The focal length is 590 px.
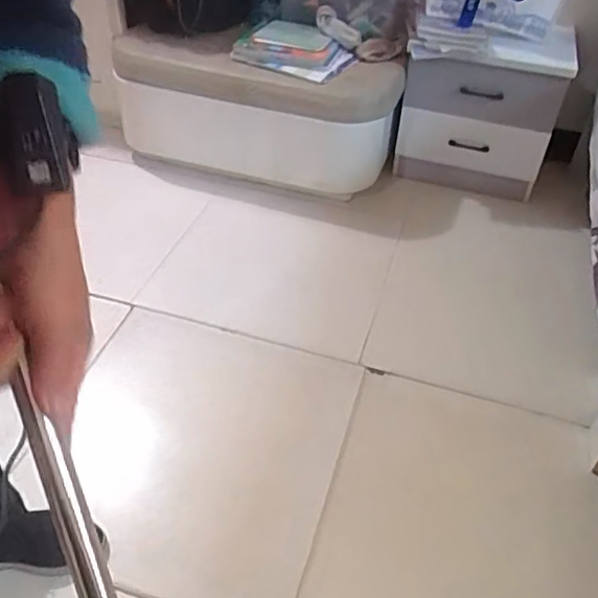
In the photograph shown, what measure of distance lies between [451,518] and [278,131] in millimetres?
1139

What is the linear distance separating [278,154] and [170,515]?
1061 millimetres

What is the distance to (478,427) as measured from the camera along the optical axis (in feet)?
4.433

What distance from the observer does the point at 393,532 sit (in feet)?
3.757

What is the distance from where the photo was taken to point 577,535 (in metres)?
1.097

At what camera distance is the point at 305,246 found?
1867mm

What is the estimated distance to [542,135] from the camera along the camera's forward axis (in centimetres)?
174.0

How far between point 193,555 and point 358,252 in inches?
40.61

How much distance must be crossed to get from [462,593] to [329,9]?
4.893 feet

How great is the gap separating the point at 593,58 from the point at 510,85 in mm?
227

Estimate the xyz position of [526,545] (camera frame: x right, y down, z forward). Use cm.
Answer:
(41.8, 45.1, 110.2)

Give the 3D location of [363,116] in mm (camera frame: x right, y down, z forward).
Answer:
(179, -507, 1615)

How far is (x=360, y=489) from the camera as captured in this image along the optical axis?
1.203m

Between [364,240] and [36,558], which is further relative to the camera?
[364,240]

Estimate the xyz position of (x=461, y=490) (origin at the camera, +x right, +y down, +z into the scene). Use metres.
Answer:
(0.330, 0.388, 1.212)

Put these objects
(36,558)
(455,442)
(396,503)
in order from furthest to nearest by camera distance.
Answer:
(455,442), (396,503), (36,558)

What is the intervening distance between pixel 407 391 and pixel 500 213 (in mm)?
786

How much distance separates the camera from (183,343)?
57.29 inches

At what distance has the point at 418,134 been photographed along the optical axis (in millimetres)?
1864

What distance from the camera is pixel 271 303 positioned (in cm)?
180.3

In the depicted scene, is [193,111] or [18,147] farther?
[193,111]

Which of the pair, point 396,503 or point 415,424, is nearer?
point 396,503

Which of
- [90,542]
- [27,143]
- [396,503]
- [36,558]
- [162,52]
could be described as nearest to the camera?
[27,143]
